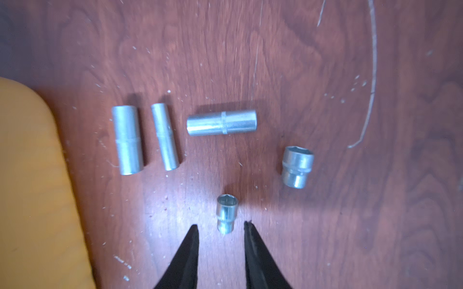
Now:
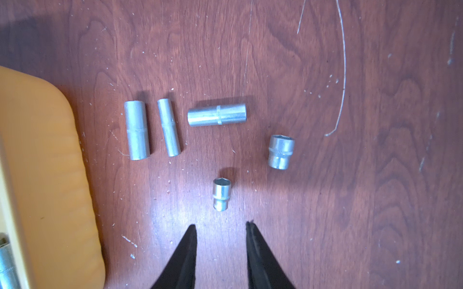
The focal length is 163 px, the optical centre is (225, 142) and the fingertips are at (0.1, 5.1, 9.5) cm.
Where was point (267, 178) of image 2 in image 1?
[279, 195]
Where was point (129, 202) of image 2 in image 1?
[121, 220]
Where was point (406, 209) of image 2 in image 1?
[441, 233]
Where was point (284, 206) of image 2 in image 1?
[298, 227]
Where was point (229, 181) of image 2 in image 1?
[235, 198]
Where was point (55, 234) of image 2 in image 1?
[33, 265]
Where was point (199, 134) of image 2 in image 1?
[201, 144]
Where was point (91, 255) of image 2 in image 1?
[80, 281]
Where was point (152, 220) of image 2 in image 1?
[147, 239]
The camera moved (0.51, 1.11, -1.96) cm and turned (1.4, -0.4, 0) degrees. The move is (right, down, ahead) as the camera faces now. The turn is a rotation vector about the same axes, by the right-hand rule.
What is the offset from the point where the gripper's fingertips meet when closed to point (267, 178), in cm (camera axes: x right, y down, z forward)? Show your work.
Same point in image 1: (279, 195)
Lens distortion: small
Without the rotation = (279, 195) rotated by (-1.4, 0.4, 0) degrees = (281, 200)
Disparity in y = 200 - 178 = 22 px
Pixels from centre = 200 - 142 = 58 px
Depth = (focal length * move down - pixels from centre * move ahead) / disparity = (163 * 1.11 - 58 * (-1.96)) / 22 = (180.93 - (-113.68)) / 22 = 294.61 / 22 = 13.4 cm
Right of the camera ~ 3.5 cm
Down from the camera ~ 2.7 cm
From the fingertips = (right, down, depth) - fingertips = (3.5, 2.7, 13.4) - (0.1, 5.1, 9.5) = (3.4, -2.4, 3.9) cm
Between the fingers? no
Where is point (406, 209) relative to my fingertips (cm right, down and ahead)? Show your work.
Same point in image 1: (441, 233)
Lens distortion: small
Without the rotation = (441, 233) rotated by (-1.4, 0.4, 0) degrees = (447, 239)
Disparity in x = 447 - 406 = 41 px
Pixels from centre = 447 - 225 = 222 px
Depth = (focal length * move right - pixels from centre * move ahead) / disparity = (163 * 0.51 - 222 * (-1.96)) / 41 = (83.13 - (-435.12)) / 41 = 518.25 / 41 = 12.6 cm
Right of the camera ~ 14.1 cm
Down from the camera ~ 4.9 cm
From the fingertips = (right, down, depth) - fingertips = (14.1, 4.9, 12.6) - (0.1, 5.1, 9.5) = (14.0, -0.2, 3.1) cm
Between the fingers? no
